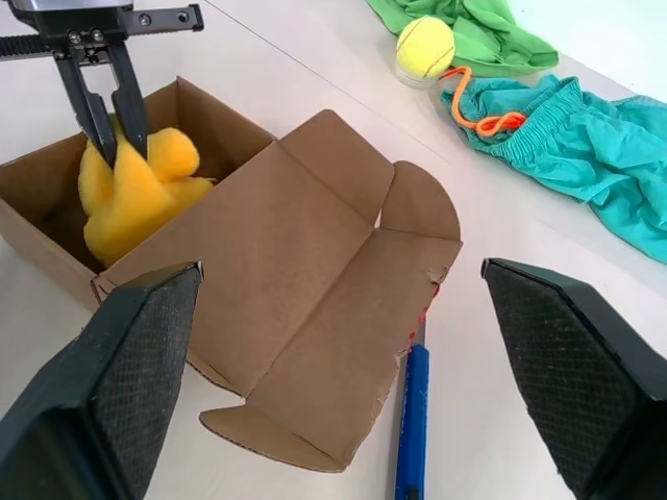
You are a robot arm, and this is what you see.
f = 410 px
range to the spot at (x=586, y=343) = 6.6 cm
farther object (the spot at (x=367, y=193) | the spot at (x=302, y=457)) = the spot at (x=367, y=193)
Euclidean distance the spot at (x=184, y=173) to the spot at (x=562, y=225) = 34.8 cm
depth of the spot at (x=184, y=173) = 25.5 cm
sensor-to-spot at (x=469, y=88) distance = 46.0 cm
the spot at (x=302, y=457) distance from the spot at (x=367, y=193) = 17.9 cm
